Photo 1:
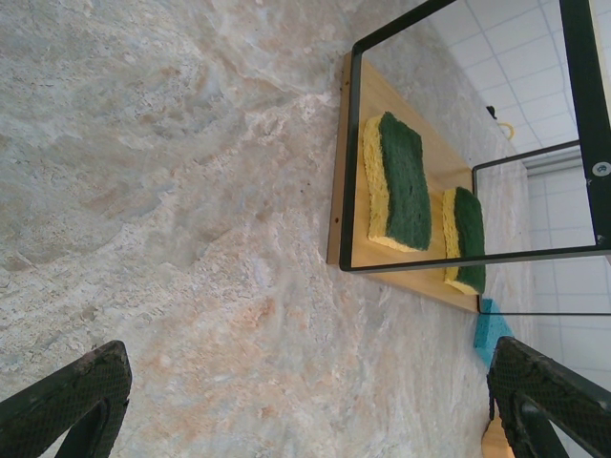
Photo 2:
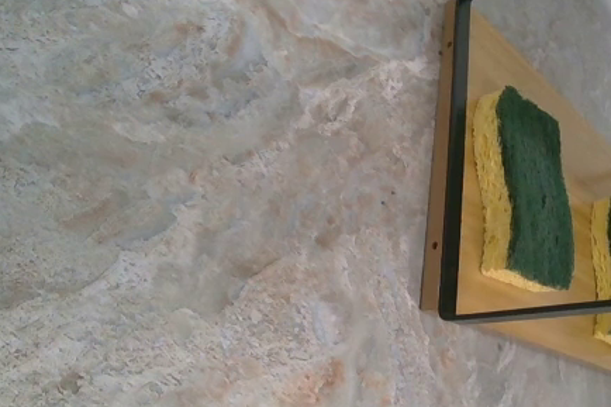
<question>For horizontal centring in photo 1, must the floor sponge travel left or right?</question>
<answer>left</answer>
